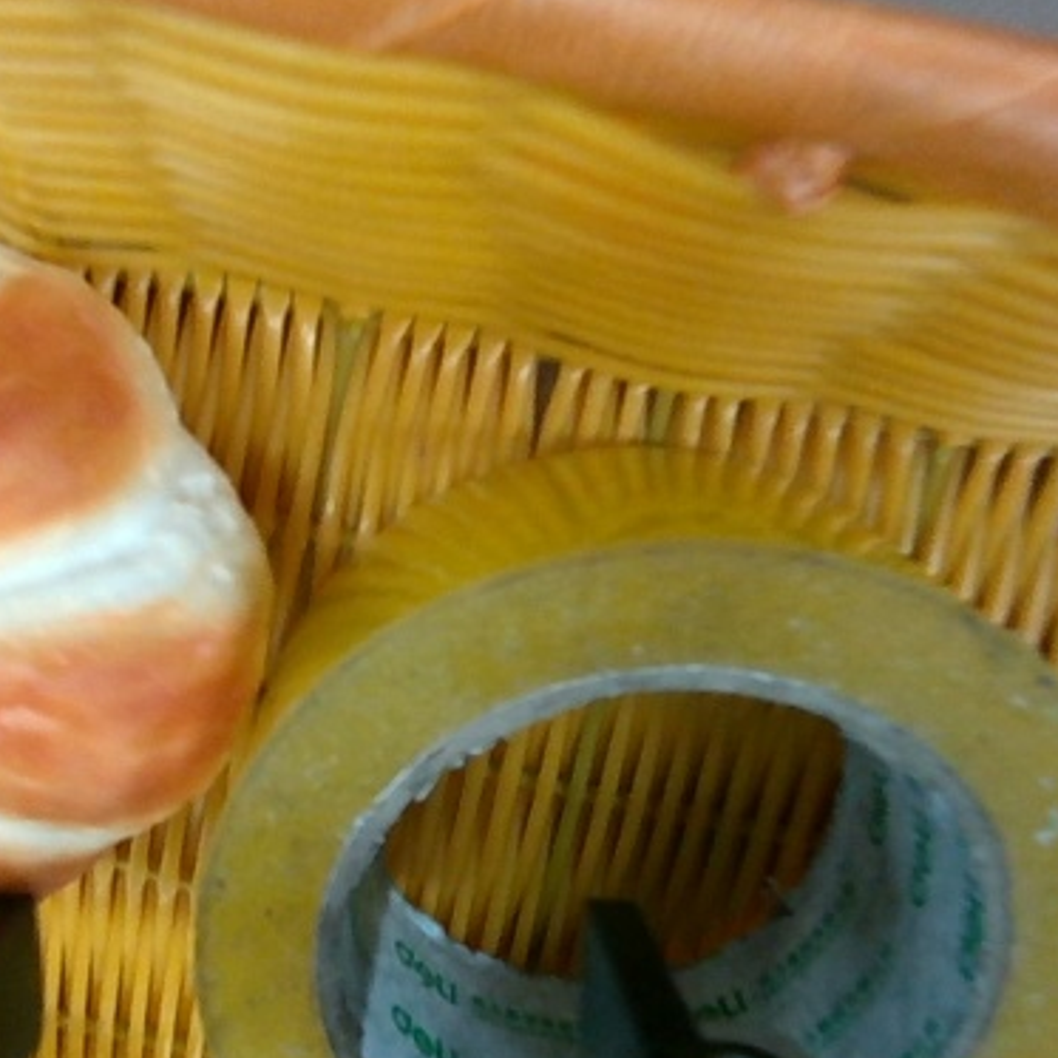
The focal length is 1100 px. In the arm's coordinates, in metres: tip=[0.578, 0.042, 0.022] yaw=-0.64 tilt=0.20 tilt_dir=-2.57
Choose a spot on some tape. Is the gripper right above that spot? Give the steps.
Tape: pixel (965, 934)
Going straight down, the gripper lands at: (308, 977)
Gap right in the image ~ 0.085 m
Gap up in the image ~ 0.022 m
Image right, in the arm's axes = (cos(yaw), sin(yaw)) = (cos(-0.64), sin(-0.64)) = (0.802, -0.597)
Image up, in the arm's axes = (-sin(yaw), cos(yaw)) = (0.597, 0.802)
Move = gap right * image right + gap up * image up = 0.085 * (0.802, -0.597) + 0.022 * (0.597, 0.802) = (0.081, -0.033) m
Goal = tip + move = (0.578, 0.042) + (0.081, -0.033) = (0.659, 0.009) m
Distance to move = sqrt(0.081**2 + (-0.033)**2) = 0.087 m
Lined up (within 0.02 m)? 0.087 >= 0.02, so no
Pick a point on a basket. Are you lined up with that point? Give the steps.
Basket: pixel (446, 202)
Going straight down, the gripper lands at: (308, 977)
Gap right in the image ~ 0.021 m
Gap up in the image ~ 0.109 m
Image right, in the arm's axes = (cos(yaw), sin(yaw)) = (cos(-0.64), sin(-0.64)) = (0.802, -0.597)
Image up, in the arm's axes = (-sin(yaw), cos(yaw)) = (0.597, 0.802)
Move = gap right * image right + gap up * image up = 0.021 * (0.802, -0.597) + 0.109 * (0.597, 0.802) = (0.082, 0.075) m
Goal = tip + move = (0.578, 0.042) + (0.082, 0.075) = (0.660, 0.117) m
Distance to move = sqrt(0.082**2 + 0.075**2) = 0.111 m
Lined up (within 0.02 m)? 0.111 >= 0.02, so no
